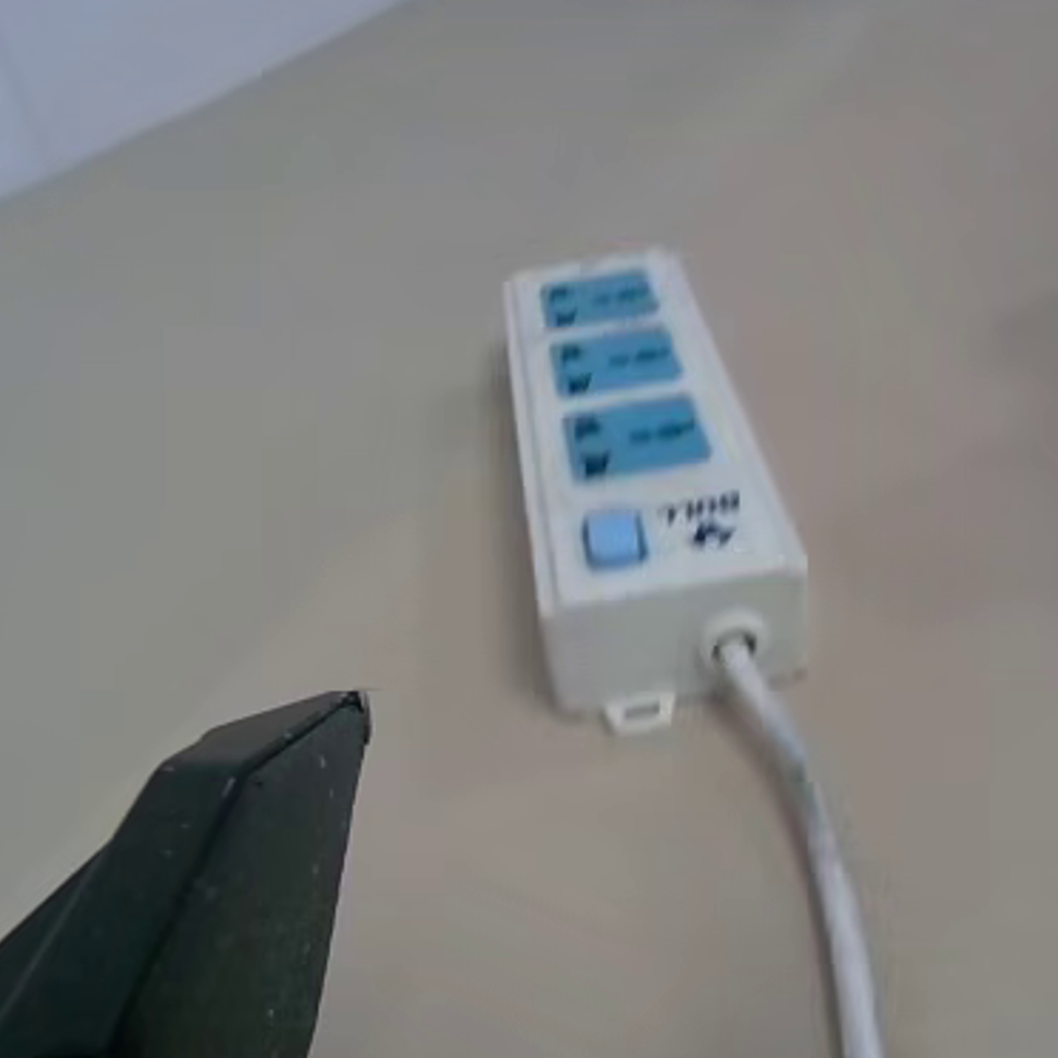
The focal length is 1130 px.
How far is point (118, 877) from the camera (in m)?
0.07
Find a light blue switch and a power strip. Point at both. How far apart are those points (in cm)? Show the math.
Light blue switch: pixel (610, 530), depth ≈ 23.5 cm
Power strip: pixel (666, 553), depth ≈ 23.2 cm
Offset in the image plane ≈ 1.3 cm
Depth offset = 23.5 − 23.2 = 0.3 cm
Total distance = √(offset in the image plane² + depth offset²) = √(1.3² + 0.3²) = 1.3 cm
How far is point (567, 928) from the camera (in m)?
0.21
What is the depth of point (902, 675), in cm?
25.2
